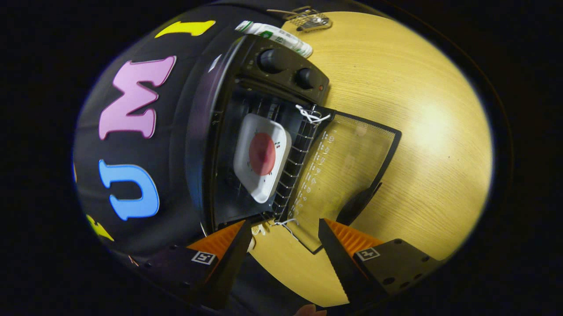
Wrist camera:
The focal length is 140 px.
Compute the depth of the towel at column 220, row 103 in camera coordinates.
I can't find the towel in this picture.

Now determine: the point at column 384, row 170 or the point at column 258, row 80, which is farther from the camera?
The point at column 384, row 170, by depth.

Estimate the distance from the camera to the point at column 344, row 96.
Looks like 20.5 cm.

